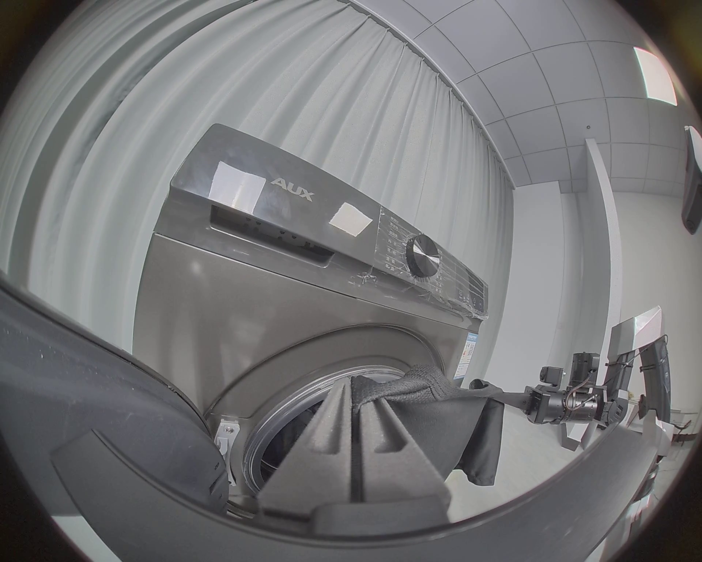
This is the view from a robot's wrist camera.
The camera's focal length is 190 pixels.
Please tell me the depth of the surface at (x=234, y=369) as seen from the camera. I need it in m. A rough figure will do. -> The camera is 0.16 meters from the surface at (x=234, y=369).
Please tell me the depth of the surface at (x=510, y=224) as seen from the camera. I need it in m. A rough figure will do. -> The camera is 1.99 meters from the surface at (x=510, y=224).
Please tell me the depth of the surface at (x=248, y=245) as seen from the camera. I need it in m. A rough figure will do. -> The camera is 0.15 meters from the surface at (x=248, y=245).
